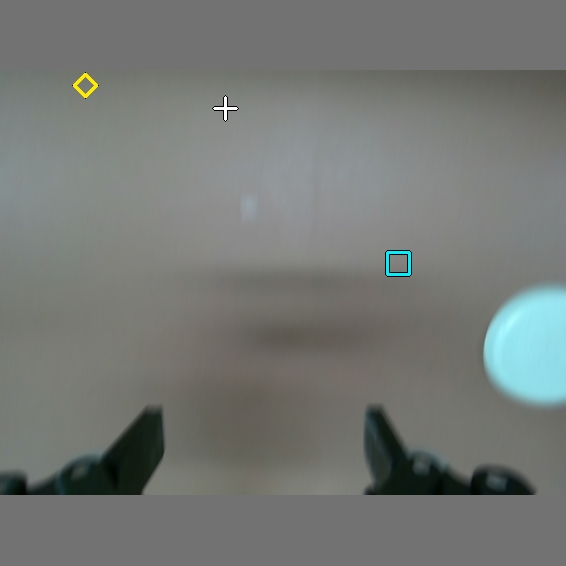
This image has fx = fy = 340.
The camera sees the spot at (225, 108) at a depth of 471 mm.
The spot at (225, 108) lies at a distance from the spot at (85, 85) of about 200 mm.
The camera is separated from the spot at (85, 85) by 474 mm.
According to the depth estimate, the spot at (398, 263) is 502 mm from the camera.
